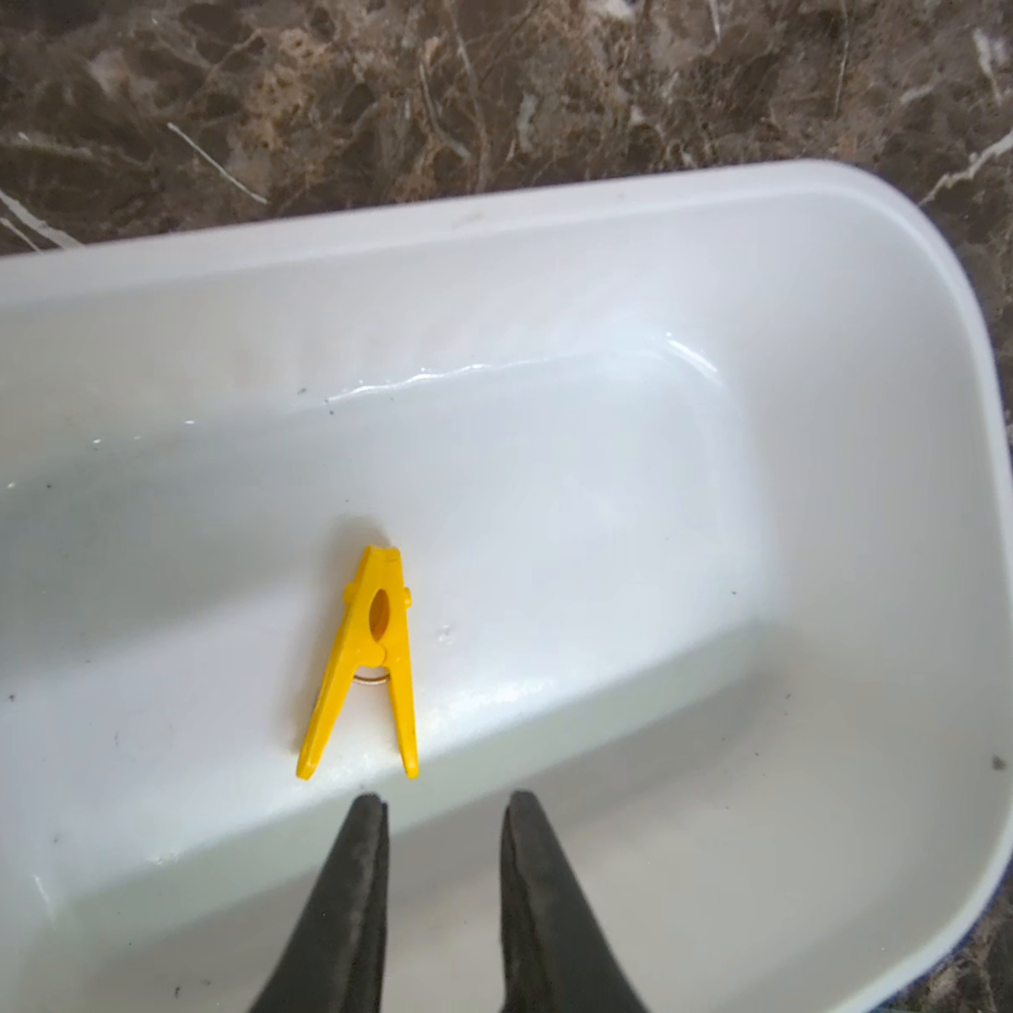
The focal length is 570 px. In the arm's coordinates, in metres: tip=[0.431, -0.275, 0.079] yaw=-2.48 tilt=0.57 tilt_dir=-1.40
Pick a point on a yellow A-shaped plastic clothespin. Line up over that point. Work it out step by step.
Yellow A-shaped plastic clothespin: pixel (369, 641)
Going straight down, the gripper lands at: (379, 714)
Error right in the picture ~ -0.005 m
Error up in the picture ~ 0.021 m
Picture right, in the arm's axes = (cos(yaw), sin(yaw)) = (cos(-2.48), sin(-2.48)) = (-0.789, -0.614)
Picture up, in the arm's axes = (-sin(yaw), cos(yaw)) = (0.614, -0.789)
Move = error right * picture right + error up * picture up = -0.005 * (-0.789, -0.614) + 0.021 * (0.614, -0.789) = (0.017, -0.013) m
Goal = tip + move = (0.431, -0.275) + (0.017, -0.013) = (0.448, -0.288) m
Distance to move = sqrt(0.017**2 + (-0.013)**2) = 0.021 m
Lined up before the move (within 0.02 m)? 0.021 >= 0.02, so no
